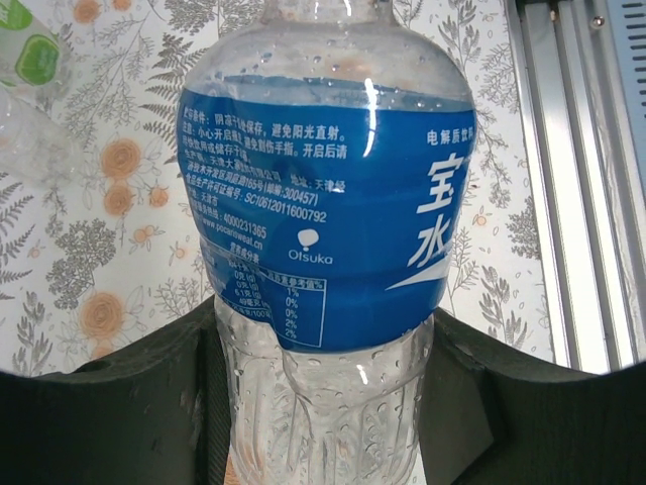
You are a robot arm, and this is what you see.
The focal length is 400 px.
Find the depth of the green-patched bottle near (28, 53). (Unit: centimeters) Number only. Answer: 34.5
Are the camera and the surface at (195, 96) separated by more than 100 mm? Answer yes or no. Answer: no
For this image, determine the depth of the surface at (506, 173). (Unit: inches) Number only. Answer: 13.4
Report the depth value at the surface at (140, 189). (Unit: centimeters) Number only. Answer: 36.7
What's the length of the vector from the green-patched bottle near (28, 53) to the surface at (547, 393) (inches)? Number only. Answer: 17.8
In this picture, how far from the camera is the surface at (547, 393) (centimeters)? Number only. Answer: 4.5
